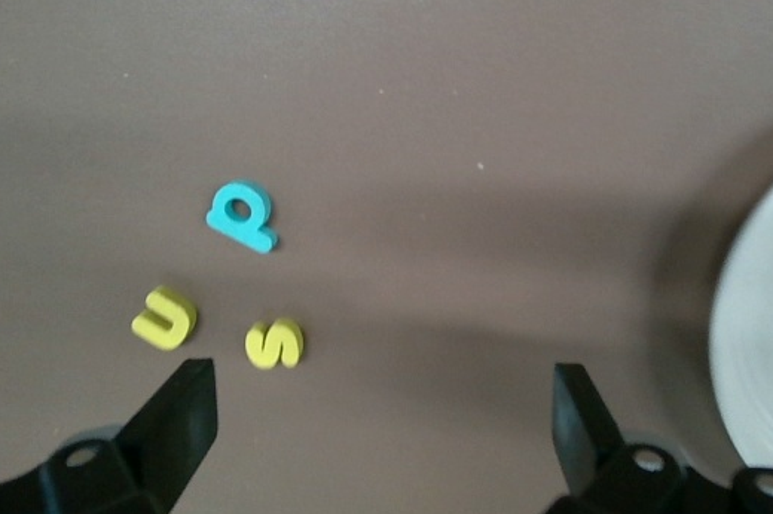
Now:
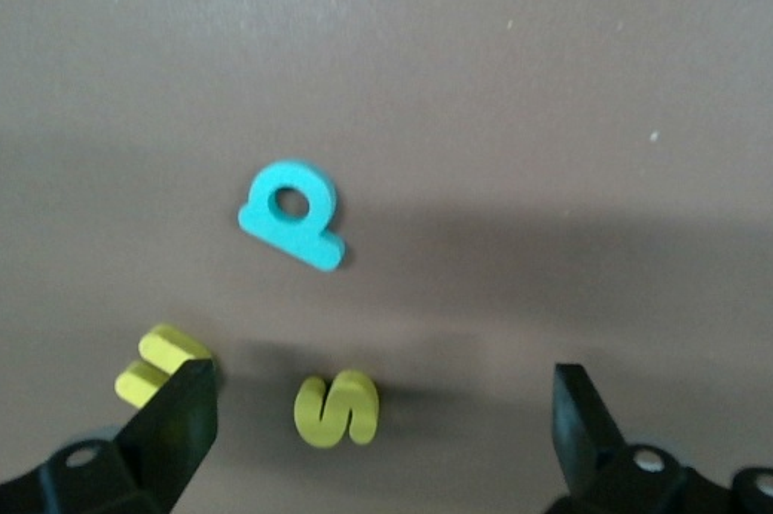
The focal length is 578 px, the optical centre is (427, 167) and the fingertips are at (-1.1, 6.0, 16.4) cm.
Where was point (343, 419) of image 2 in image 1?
[277, 349]
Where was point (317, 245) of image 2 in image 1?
[257, 237]
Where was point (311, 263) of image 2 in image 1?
[253, 248]
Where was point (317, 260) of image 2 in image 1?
[257, 246]
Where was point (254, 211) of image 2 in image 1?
[216, 214]
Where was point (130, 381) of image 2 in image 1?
[141, 322]
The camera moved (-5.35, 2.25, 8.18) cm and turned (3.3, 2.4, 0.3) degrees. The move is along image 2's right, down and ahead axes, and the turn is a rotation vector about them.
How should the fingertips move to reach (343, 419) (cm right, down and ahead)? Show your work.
In image 1: (277, 349)
Lens distortion: small
Corrected for the turn = (277, 349) rotated by (-3.3, -2.4, -0.3) degrees = (249, 390)
Disparity in x = 249 - 343 = -94 px
Pixels from centre = 249 - 427 = -178 px
Depth = (focal length * move right - pixels from centre * move ahead) / disparity = (578 * (-5.35) - (-178) * 8.18) / (-94) = (-3092.3 - (-1456.04)) / (-94) = -1636.26 / (-94) = 17.4 cm
Right of the camera = (x - centre x) * depth / focal length = (343 - 427) * 17.4 / 578 = -2.5 cm
Down from the camera = (y - centre y) * depth / focal length = (419 - 167) * 17.4 / 578 = 7.6 cm
From the fingertips = (right, down, depth) - fingertips = (-2.5, 7.6, 17.4) - (-1.1, 6.0, 16.4) = (-1.4, 1.6, 1.0) cm
Is that point where the fingertips would close? maybe
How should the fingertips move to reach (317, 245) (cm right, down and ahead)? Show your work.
In image 1: (257, 237)
Lens distortion: small
Corrected for the turn = (257, 237) rotated by (-3.3, -2.4, -0.3) degrees = (229, 273)
Disparity in x = 229 - 317 = -88 px
Pixels from centre = 229 - 427 = -198 px
Depth = (focal length * move right - pixels from centre * move ahead) / disparity = (578 * (-5.35) - (-198) * 8.18) / (-88) = (-3092.3 - (-1619.64)) / (-88) = -1472.66 / (-88) = 16.7 cm
Right of the camera = (x - centre x) * depth / focal length = (317 - 427) * 16.7 / 578 = -3.2 cm
Down from the camera = (y - centre y) * depth / focal length = (245 - 167) * 16.7 / 578 = 2.3 cm
From the fingertips = (right, down, depth) - fingertips = (-3.2, 2.3, 16.7) - (-1.1, 6.0, 16.4) = (-2.1, -3.7, 0.3) cm
Is that point where the fingertips would close? no
